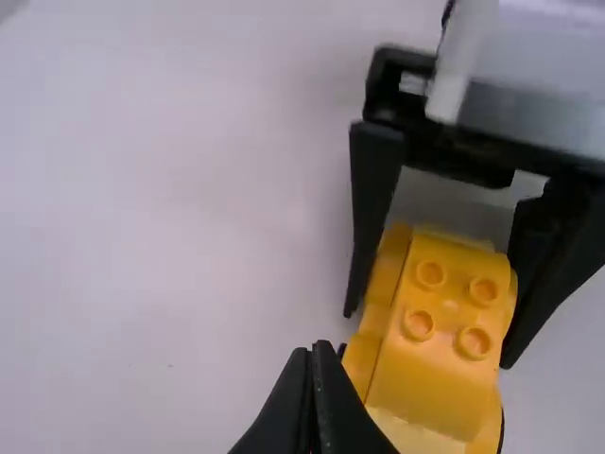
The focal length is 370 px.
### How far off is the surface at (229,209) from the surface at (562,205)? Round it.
0.16 meters.

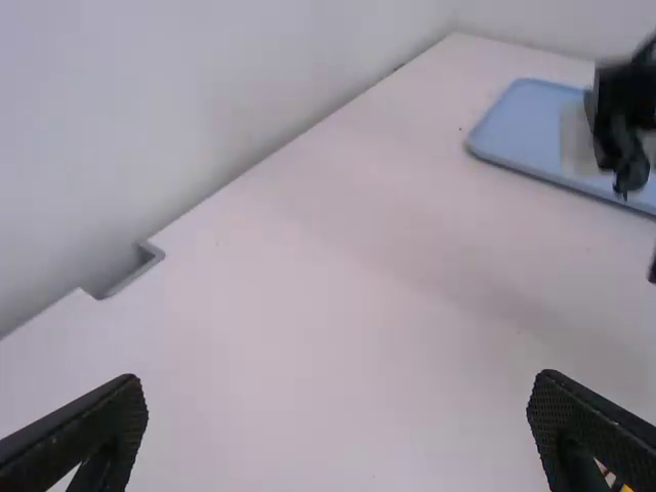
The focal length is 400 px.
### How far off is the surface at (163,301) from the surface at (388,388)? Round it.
0.19 meters.

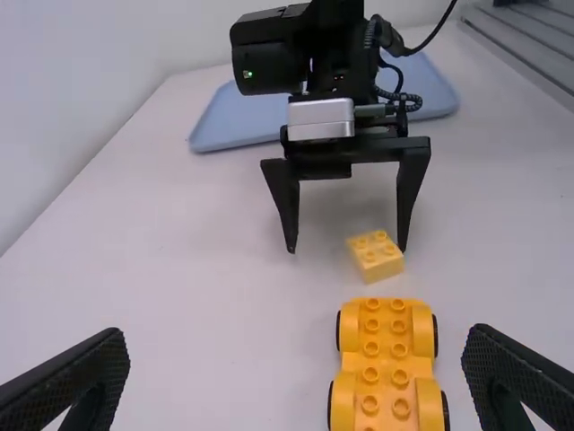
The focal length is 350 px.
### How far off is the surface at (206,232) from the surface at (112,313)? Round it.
0.11 meters.

